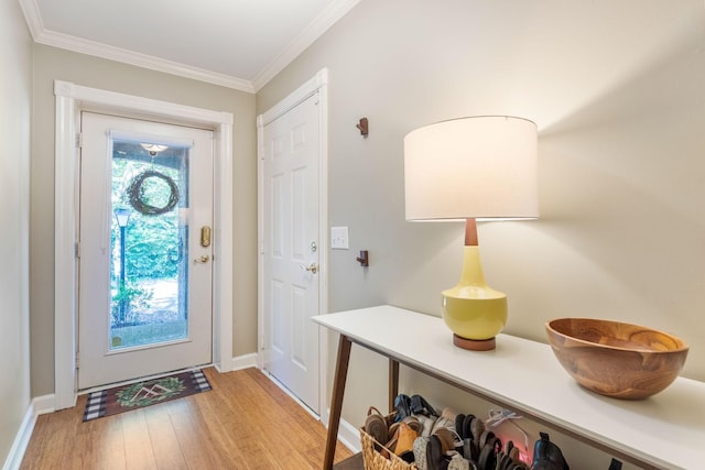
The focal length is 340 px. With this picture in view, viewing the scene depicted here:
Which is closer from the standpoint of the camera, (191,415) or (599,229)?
(599,229)

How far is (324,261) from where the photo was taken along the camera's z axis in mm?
1997

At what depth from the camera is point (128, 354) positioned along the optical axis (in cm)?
251

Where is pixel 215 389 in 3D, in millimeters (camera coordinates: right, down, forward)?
(-976, 1098, 2432)

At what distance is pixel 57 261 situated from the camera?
7.00 feet

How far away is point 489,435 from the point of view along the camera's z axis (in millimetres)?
1001

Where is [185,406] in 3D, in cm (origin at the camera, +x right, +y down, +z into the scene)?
(-107, 110, 219)

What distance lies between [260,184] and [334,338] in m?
1.45

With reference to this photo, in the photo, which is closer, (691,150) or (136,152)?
(691,150)

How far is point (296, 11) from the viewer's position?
1.91m

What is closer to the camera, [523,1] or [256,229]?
[523,1]

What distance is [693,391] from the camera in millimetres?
699

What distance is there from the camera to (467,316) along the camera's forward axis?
934mm

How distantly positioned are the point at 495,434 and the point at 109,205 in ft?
8.79

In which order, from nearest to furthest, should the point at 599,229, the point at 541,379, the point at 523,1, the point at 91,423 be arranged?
the point at 541,379
the point at 599,229
the point at 523,1
the point at 91,423

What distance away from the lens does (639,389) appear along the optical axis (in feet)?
2.05

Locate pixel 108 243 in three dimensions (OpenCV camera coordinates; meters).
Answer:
(-1.72, 0.06, 2.41)

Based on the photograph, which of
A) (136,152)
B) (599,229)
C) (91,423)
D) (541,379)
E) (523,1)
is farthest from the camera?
(136,152)

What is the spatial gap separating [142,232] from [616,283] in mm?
2799

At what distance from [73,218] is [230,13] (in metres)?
1.62

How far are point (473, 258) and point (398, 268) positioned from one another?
0.54 metres

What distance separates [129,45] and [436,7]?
2036mm

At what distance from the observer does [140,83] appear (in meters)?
2.43
